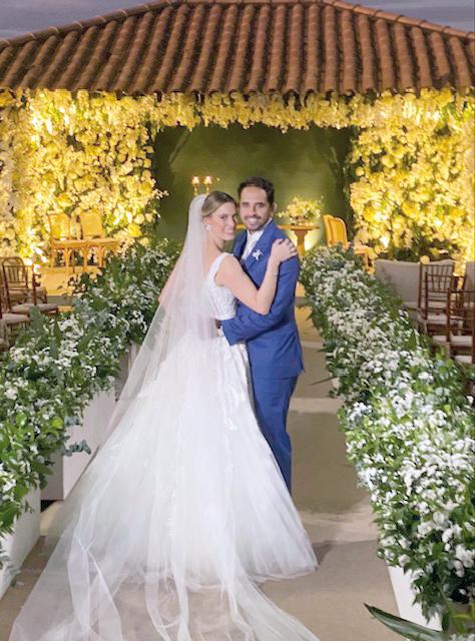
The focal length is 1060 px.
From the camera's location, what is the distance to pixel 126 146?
16484 millimetres

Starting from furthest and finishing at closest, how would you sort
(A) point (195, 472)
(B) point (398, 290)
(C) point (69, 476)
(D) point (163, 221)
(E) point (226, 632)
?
1. (D) point (163, 221)
2. (B) point (398, 290)
3. (C) point (69, 476)
4. (A) point (195, 472)
5. (E) point (226, 632)

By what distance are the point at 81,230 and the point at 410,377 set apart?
12.2 m

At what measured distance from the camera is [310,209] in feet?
58.3

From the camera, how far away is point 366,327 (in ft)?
19.3

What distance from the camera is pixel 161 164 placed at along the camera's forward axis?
18.1 meters

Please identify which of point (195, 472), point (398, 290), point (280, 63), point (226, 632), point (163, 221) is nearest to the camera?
point (226, 632)

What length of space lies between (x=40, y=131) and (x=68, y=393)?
30.6 ft

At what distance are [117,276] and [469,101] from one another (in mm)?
6248

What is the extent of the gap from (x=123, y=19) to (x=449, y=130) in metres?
4.84

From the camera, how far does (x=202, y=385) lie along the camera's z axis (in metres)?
4.71

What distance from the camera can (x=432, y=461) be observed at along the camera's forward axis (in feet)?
10.8

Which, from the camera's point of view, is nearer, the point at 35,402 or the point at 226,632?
the point at 226,632

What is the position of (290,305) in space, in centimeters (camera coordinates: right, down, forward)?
(24, -7, 478)

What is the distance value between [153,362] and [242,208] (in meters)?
0.82

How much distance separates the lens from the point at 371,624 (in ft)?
12.7

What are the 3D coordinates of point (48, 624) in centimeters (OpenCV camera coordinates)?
(-67, 108, 376)

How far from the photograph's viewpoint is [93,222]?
1602cm

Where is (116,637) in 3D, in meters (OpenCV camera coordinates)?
(-0.42, 1.10, 3.67)

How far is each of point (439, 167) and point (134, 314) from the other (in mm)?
7210

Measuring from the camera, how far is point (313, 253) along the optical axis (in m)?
11.6

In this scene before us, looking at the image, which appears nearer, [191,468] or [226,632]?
[226,632]

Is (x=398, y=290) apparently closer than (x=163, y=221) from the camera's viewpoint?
Yes
